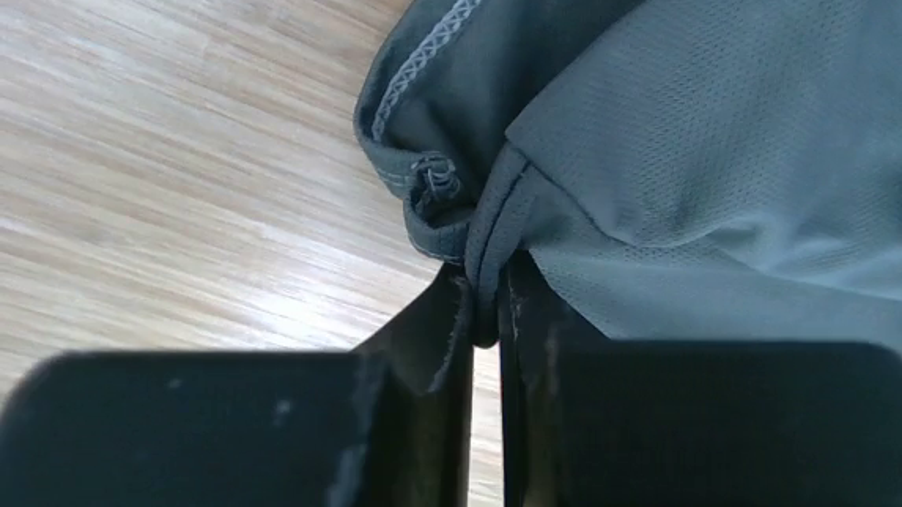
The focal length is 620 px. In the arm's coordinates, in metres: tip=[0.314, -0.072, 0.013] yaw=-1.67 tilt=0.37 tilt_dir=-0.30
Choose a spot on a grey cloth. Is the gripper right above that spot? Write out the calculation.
Grey cloth: at (750, 142)
Going straight down, the gripper lands at: (490, 243)
Offset right in the image ≈ 0.057 m
Offset up in the image ≈ 0.029 m
Image right, in the arm's axes = (cos(yaw), sin(yaw)) = (cos(-1.67), sin(-1.67)) = (-0.099, -0.995)
Image up, in the arm's axes = (-sin(yaw), cos(yaw)) = (0.995, -0.099)
Move = offset right × image right + offset up × image up = 0.057 × (-0.099, -0.995) + 0.029 × (0.995, -0.099) = (0.023, -0.060) m
Target = tip + move = (0.314, -0.072) + (0.023, -0.060) = (0.337, -0.132) m
Distance to move = √(0.023² + (-0.060)²) = 0.064 m
Lined up (within 0.02 m)? 0.064 ≥ 0.02, so no
